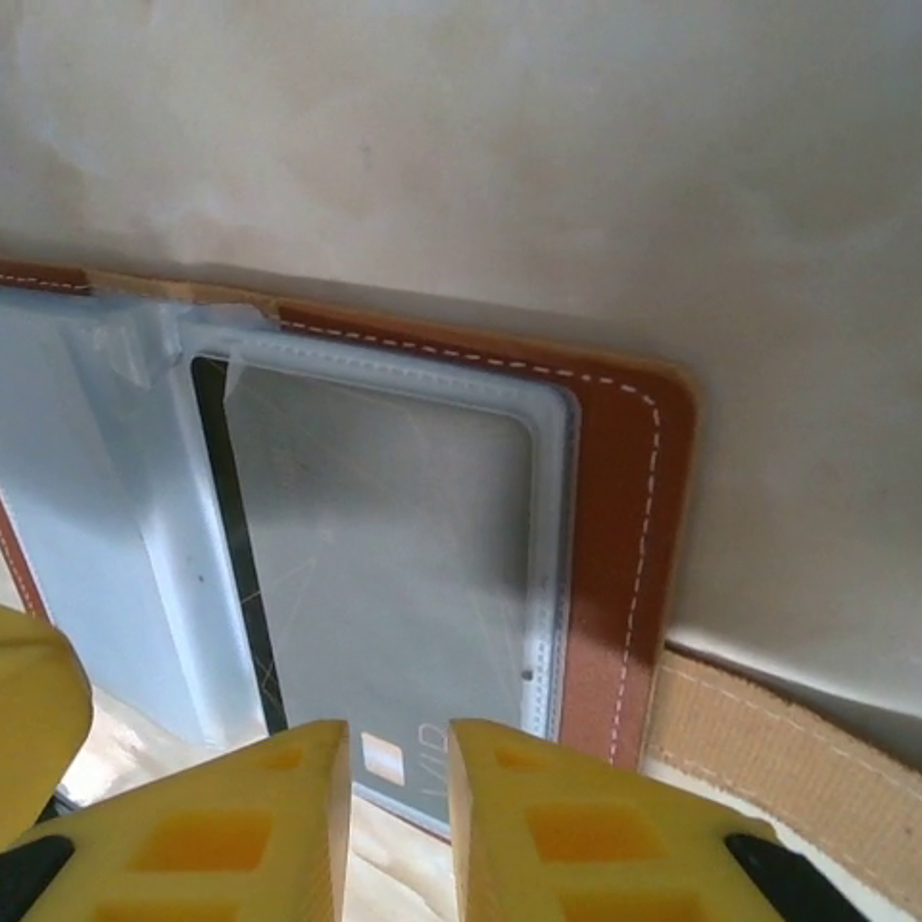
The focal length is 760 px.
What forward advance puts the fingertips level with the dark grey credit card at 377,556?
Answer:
2.3 centimetres
